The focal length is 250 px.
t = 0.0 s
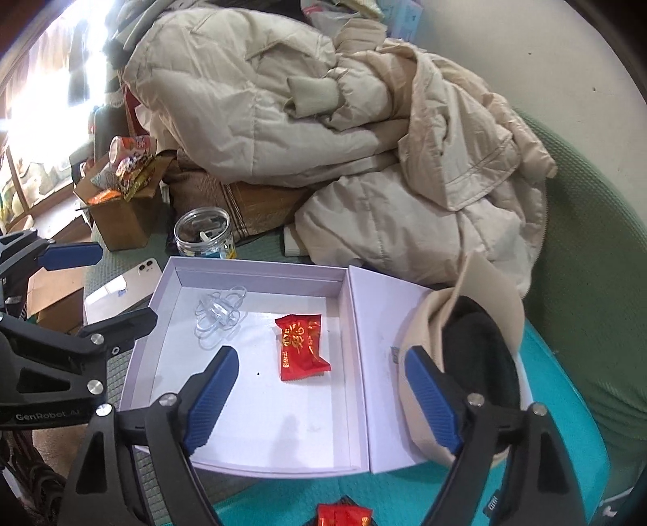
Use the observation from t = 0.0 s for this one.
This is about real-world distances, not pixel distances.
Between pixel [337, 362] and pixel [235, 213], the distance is 9.8 inches.
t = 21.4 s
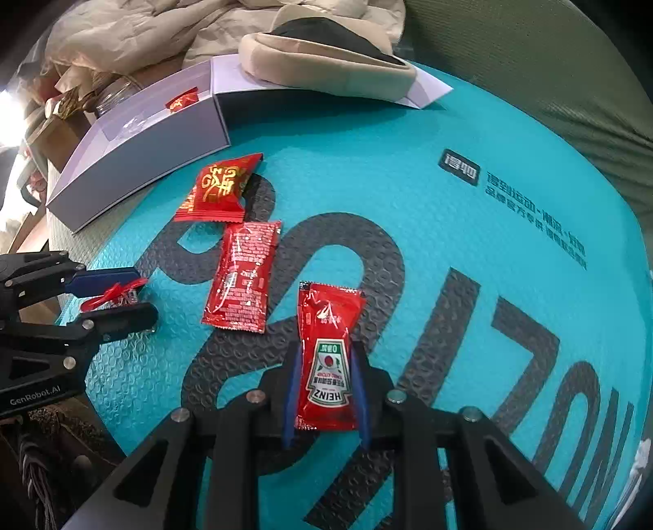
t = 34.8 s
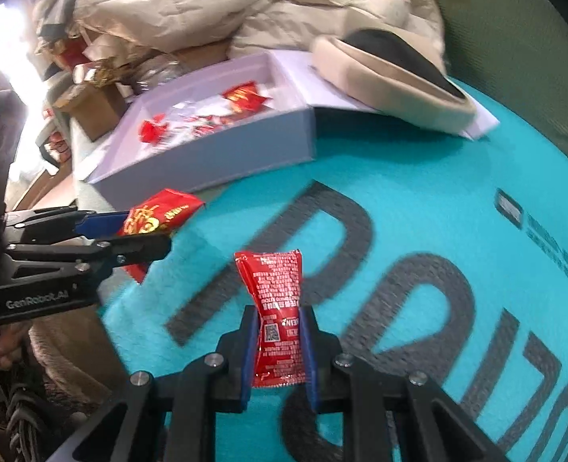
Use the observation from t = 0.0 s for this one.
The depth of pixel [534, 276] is 13.6 inches.
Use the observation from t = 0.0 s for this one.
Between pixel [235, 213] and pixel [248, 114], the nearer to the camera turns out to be pixel [248, 114].
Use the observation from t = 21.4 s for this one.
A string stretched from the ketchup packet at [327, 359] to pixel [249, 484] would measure 3.0 inches.
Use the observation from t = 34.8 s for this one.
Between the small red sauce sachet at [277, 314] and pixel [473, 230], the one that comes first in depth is the small red sauce sachet at [277, 314].
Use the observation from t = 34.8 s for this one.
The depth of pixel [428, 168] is 8.1 inches.
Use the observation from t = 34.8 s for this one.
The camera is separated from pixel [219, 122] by 11.0 inches.
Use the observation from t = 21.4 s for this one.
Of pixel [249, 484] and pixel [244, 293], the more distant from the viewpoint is pixel [244, 293].
